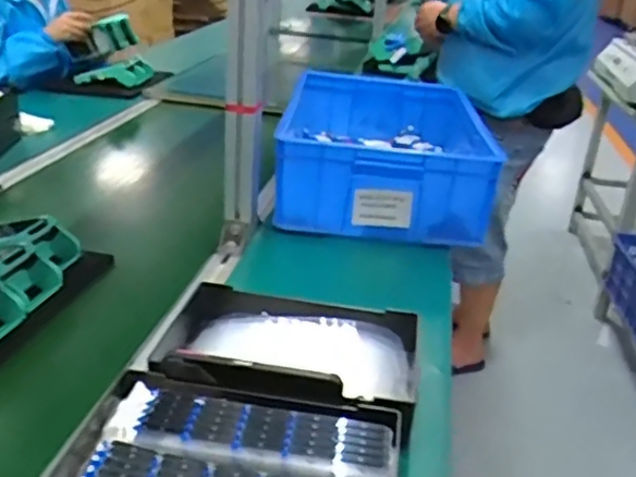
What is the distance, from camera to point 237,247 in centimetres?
94.1

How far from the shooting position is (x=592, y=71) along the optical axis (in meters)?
2.400

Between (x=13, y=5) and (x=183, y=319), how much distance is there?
4.193 feet

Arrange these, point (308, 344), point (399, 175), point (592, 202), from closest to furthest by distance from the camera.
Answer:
point (308, 344)
point (399, 175)
point (592, 202)

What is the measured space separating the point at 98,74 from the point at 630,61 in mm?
1682

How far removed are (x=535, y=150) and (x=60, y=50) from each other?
1234 millimetres

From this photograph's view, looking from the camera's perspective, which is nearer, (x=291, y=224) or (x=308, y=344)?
(x=308, y=344)

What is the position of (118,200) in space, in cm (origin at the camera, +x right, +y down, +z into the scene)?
(-57.5, -10.8, 190.1)

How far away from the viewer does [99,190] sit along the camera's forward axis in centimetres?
186.2

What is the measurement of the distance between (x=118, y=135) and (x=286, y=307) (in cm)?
114.5

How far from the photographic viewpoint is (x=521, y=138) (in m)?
1.671

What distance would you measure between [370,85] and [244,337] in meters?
0.856

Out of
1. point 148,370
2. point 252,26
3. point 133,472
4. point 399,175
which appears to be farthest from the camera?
point 399,175

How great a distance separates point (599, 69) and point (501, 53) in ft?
3.563

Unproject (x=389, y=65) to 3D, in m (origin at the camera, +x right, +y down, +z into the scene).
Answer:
(0.237, -0.574, 2.166)

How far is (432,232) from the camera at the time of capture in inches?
39.02

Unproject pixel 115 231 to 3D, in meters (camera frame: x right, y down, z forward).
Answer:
(-0.598, -0.021, 1.955)

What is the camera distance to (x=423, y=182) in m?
0.962

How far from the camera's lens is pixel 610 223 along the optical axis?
2715mm

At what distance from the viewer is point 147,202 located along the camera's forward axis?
1881 mm

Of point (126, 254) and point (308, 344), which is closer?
point (308, 344)

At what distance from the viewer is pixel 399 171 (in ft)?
3.111

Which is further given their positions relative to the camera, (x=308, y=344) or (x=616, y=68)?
(x=616, y=68)
